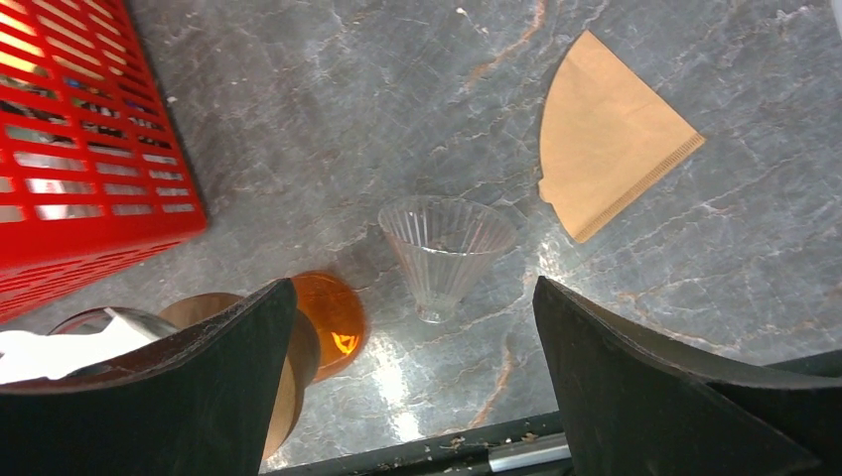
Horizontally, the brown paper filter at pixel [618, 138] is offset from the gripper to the right.
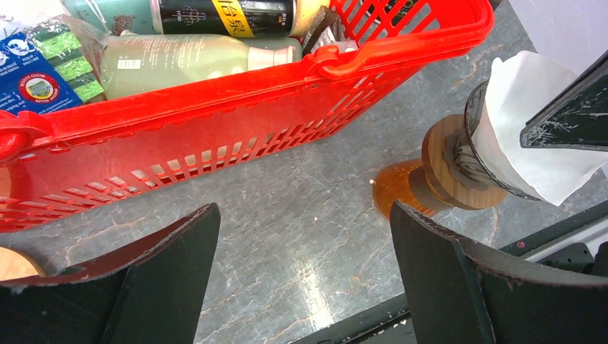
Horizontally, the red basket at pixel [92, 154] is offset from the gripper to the left.
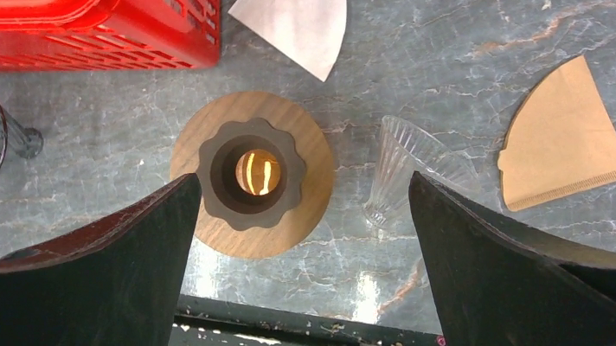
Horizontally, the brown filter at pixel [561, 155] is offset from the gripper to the right.
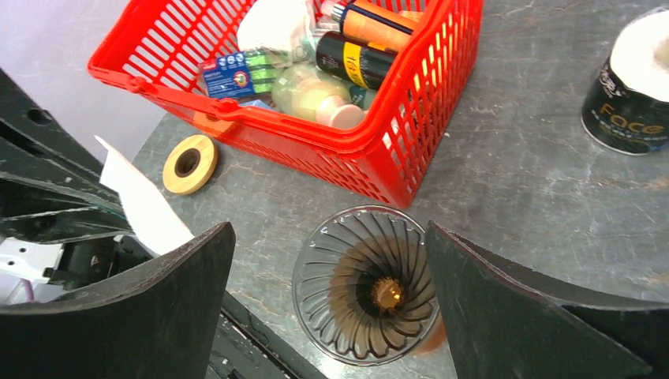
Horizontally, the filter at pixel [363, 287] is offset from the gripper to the right.
